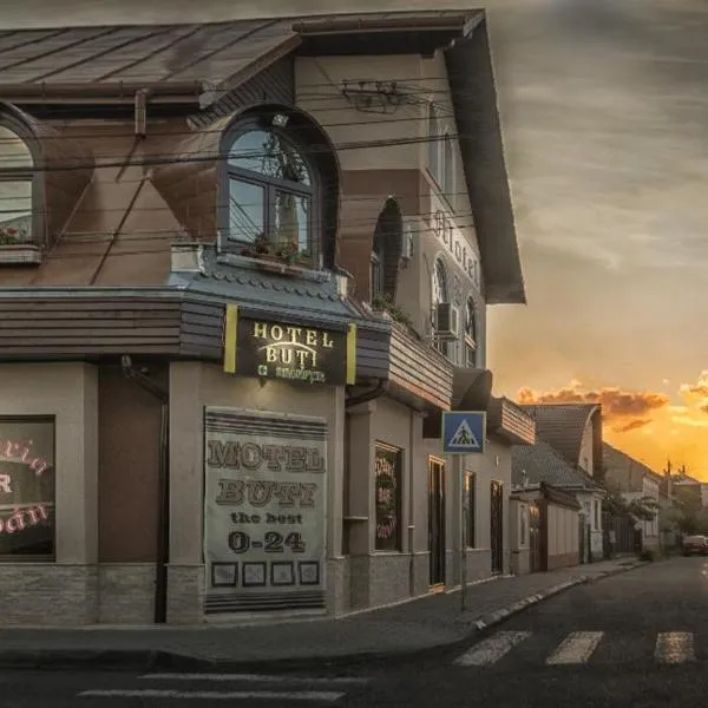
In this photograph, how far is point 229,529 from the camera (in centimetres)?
1927

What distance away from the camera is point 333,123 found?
2586 cm

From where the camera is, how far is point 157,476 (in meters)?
18.9

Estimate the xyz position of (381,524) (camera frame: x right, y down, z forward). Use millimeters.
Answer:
(467, 2874, 23781)

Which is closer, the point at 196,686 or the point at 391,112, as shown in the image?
the point at 196,686

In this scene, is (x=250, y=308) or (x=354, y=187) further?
(x=354, y=187)

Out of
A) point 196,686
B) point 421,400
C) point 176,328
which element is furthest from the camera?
point 421,400

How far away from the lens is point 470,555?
32875mm

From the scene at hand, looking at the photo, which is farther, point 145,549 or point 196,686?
point 145,549

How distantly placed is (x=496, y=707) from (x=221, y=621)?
7857mm

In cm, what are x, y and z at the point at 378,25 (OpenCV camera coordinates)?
(44, -594, 2548)

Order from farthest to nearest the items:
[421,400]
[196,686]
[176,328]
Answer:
[421,400]
[176,328]
[196,686]

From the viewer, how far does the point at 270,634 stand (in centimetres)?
1738

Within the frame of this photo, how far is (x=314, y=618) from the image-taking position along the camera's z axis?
64.8ft

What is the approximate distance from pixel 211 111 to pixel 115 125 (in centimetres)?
144

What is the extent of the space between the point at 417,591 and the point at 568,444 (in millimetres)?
46123

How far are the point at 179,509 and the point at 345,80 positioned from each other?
1049 cm

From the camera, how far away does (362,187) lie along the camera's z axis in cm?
2581

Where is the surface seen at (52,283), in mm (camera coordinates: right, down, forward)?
(-4034, -939, 18875)

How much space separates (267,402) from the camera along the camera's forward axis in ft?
65.1

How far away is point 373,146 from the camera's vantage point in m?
25.9

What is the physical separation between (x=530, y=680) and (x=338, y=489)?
7.63 meters

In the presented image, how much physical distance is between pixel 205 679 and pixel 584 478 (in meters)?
52.8
